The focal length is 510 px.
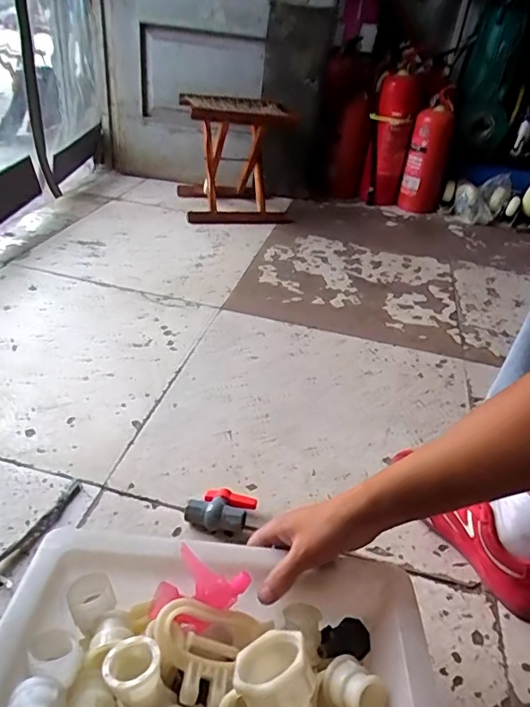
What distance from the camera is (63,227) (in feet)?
4.396

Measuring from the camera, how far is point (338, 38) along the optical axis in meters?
1.492

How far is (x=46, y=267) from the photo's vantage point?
45.39 inches

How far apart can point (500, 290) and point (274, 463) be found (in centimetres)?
86.2

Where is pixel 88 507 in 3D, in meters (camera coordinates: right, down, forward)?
(-0.223, 0.195, 0.642)

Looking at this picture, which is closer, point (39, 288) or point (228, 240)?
point (39, 288)

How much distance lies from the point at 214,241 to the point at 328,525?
3.298 ft

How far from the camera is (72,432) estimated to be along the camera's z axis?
0.736 metres

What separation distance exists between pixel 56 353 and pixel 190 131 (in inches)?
37.29

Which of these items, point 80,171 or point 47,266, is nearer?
point 47,266

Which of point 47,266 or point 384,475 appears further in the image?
point 47,266

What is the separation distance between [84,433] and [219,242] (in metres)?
0.729

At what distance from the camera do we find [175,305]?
1.055 m

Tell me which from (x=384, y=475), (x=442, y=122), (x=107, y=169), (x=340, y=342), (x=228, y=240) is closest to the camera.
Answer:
(x=384, y=475)

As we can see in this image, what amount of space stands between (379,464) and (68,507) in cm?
43.2

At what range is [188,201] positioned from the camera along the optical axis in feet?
4.912

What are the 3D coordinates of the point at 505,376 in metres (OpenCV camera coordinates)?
(0.252, 0.024, 0.533)

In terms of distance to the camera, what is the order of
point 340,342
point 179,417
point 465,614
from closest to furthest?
1. point 465,614
2. point 179,417
3. point 340,342

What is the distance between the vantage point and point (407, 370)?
37.50 inches

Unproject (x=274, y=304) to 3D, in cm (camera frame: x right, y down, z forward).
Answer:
(2.0, -10.6, 110.4)

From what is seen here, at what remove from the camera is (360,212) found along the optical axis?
1.625m

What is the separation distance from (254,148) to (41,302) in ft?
2.341

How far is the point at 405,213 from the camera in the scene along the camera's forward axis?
64.65 inches
